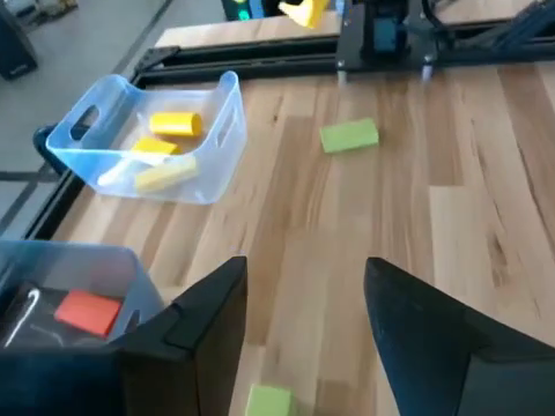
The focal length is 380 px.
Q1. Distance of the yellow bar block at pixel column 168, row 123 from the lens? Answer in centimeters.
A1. The range from the camera to the yellow bar block at pixel column 168, row 123 is 46.7 cm.

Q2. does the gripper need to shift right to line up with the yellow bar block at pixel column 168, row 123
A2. No.

